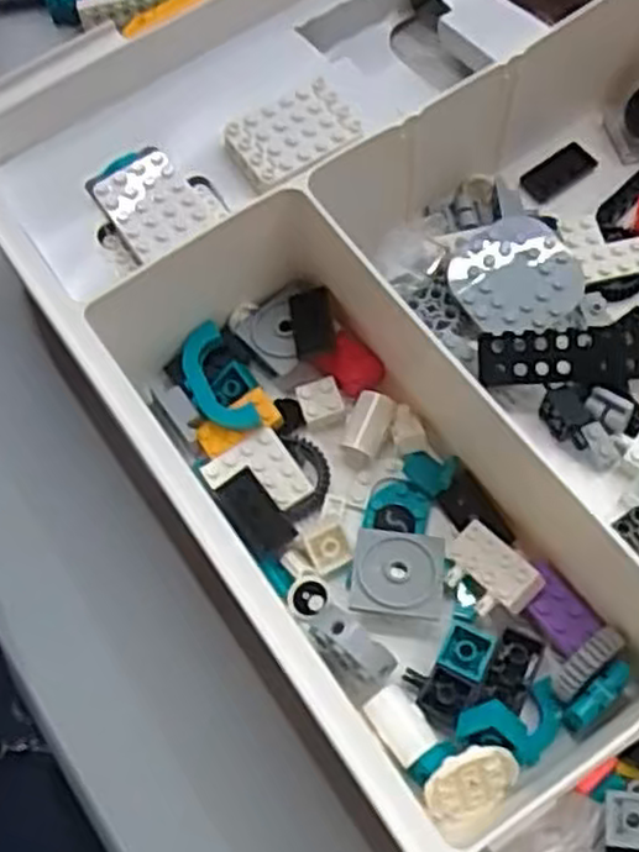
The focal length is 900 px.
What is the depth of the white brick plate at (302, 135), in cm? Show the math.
Opposite edges: (236, 164), (346, 100)
Physical size ≈ 4.8 cm
Size in the image = √((346 - 236)² + (164 - 100)²) = 127 px
Distance from the camera = focal length · physical size / size in the image = 900 · 4.8 / 127 = 34.0 cm
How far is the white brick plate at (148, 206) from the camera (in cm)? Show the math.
Opposite edges: (121, 242), (210, 189)
Physical size ≈ 3.8 cm
Size in the image = √((210 - 121)² + (242 - 189)²) = 104 px
Distance from the camera = focal length · physical size / size in the image = 900 · 3.8 / 104 = 32.9 cm
